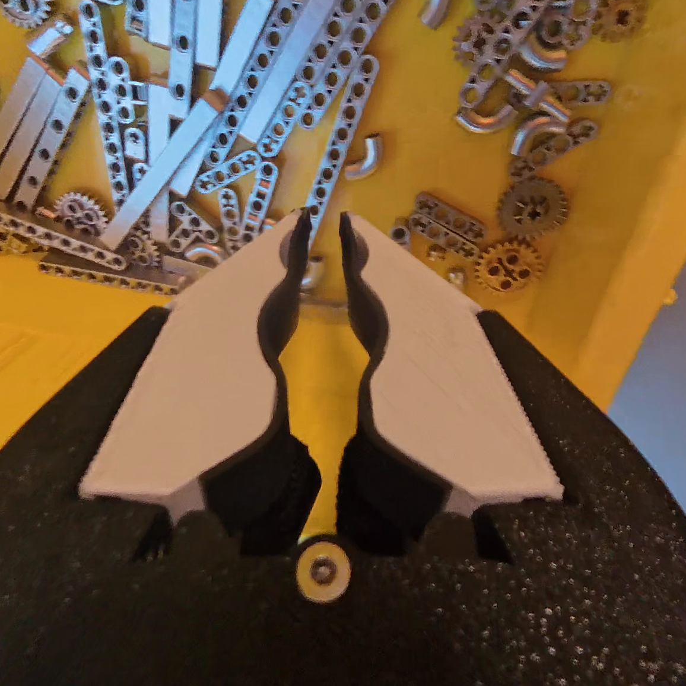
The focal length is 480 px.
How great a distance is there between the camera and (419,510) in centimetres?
7.5

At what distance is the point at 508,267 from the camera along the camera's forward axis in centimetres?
18.8

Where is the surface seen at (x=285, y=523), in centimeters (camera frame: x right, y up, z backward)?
(-1.6, -4.8, -14.3)

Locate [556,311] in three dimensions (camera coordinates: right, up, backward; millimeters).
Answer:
(78, 14, -177)

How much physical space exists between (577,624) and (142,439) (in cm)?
5.8

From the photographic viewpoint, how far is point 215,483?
6.9cm

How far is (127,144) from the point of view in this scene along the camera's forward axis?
176 millimetres

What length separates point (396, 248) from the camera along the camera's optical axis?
0.377 ft

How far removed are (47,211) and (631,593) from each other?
0.237 meters

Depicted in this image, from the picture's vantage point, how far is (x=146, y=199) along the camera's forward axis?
0.598 feet

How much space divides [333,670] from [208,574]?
0.62 inches

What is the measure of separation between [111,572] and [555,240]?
17.5cm

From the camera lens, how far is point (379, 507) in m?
0.083

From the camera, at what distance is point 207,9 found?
14.0 cm

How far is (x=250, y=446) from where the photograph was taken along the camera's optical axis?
0.234ft

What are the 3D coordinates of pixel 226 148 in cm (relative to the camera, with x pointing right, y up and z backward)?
(-4.4, 7.4, -16.9)

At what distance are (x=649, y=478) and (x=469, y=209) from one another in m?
0.129
